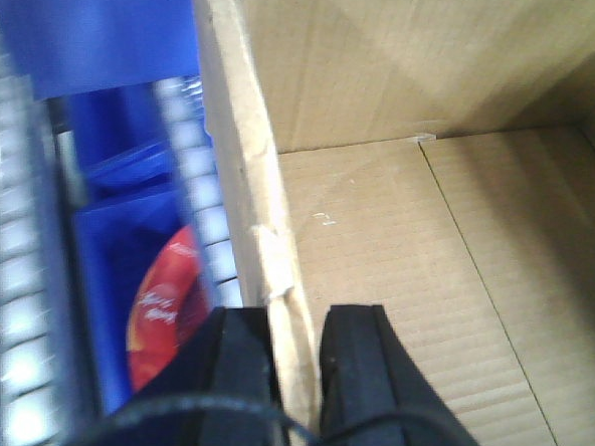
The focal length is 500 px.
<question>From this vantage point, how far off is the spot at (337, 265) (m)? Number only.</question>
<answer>0.324</answer>
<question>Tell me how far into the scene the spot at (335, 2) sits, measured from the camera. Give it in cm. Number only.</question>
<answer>24.0</answer>
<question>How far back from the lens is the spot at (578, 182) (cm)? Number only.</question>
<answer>38.1</answer>
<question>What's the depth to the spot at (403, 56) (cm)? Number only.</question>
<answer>29.0</answer>
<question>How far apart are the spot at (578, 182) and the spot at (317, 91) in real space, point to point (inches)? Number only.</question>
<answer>8.7</answer>
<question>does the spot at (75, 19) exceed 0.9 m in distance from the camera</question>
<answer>No</answer>
